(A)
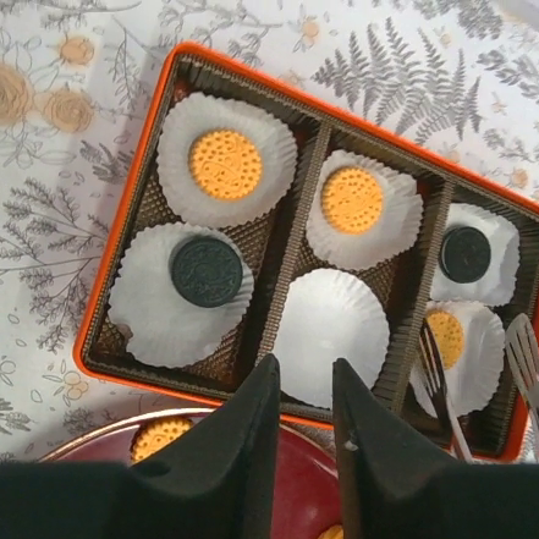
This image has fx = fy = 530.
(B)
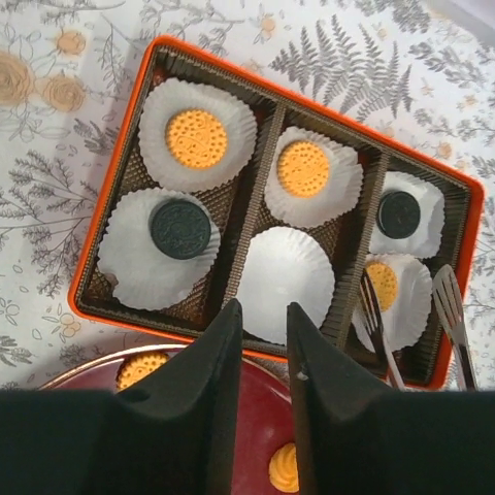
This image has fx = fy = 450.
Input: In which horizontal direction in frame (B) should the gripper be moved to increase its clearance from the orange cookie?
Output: Left
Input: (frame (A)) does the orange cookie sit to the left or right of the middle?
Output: Right
